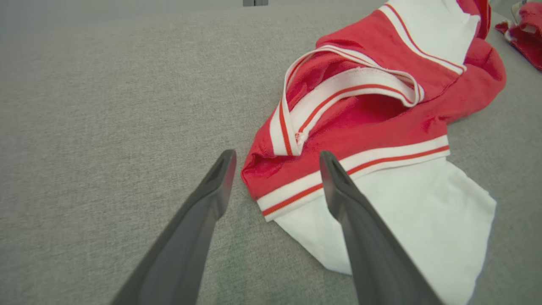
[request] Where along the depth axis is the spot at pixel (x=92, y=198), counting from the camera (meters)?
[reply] Approximately 0.134 m.
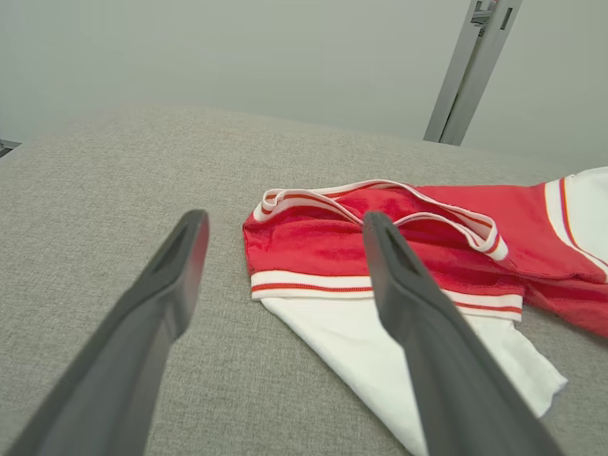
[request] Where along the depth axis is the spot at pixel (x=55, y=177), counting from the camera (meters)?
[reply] Approximately 0.300 m.
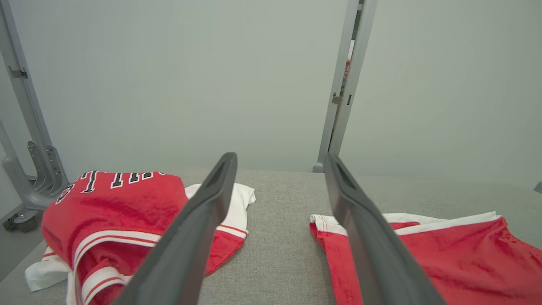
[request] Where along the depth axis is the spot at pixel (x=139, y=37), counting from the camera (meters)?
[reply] Approximately 0.611 m.
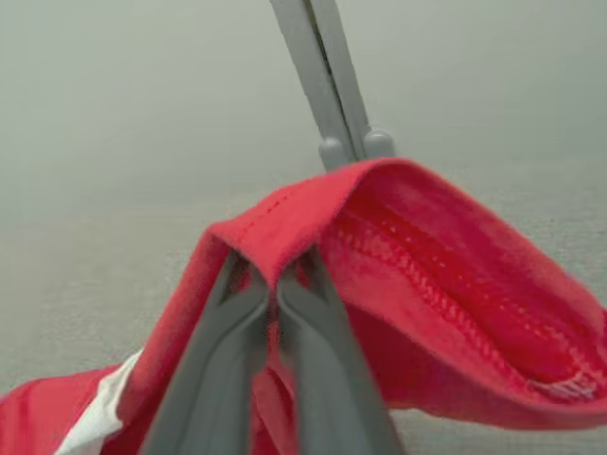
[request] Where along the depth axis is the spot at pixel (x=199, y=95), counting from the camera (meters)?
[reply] Approximately 0.719 m.
